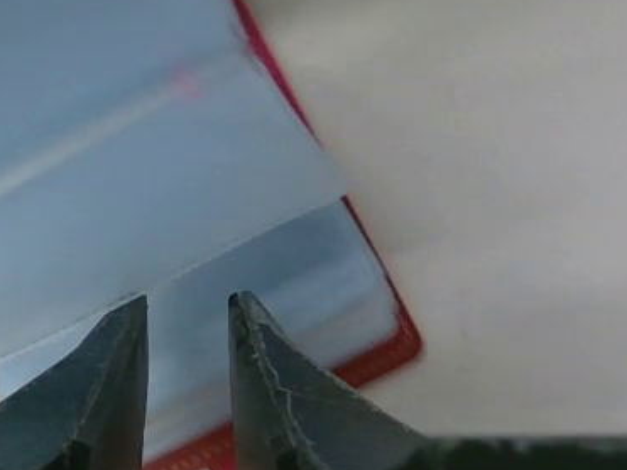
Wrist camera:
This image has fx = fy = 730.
| camera depth of pixel <392, 359> | 189 mm |
| camera depth of pixel <191, 65> | 153 mm |
| camera depth of pixel <283, 318> | 165 mm |
